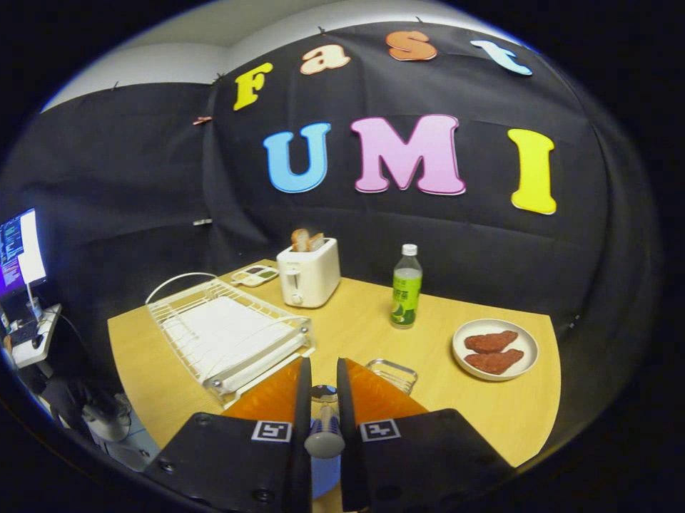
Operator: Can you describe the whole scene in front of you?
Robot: You are facing a light wooden table set up like a kitchen counter, with a toaster, a bottle, a white rack and a plate of food on it. Behind it hangs a black curtain decorated with big colourful letters, and a lit screen is visible off to the left.
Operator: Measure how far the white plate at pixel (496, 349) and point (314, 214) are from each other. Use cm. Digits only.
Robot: 75.9
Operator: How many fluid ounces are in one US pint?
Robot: 16 fluid ounces
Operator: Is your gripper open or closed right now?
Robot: Nearly closed, with a small gap
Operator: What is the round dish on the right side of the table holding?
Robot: Two reddish-brown pieces of food that look like meat are on the round dish.
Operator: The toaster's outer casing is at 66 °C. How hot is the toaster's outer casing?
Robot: The toaster's outer casing is at 66 °C.
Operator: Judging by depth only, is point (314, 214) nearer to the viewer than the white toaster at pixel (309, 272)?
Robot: no
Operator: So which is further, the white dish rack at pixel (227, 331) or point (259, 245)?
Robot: point (259, 245)
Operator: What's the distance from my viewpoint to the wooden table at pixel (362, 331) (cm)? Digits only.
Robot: 50.3
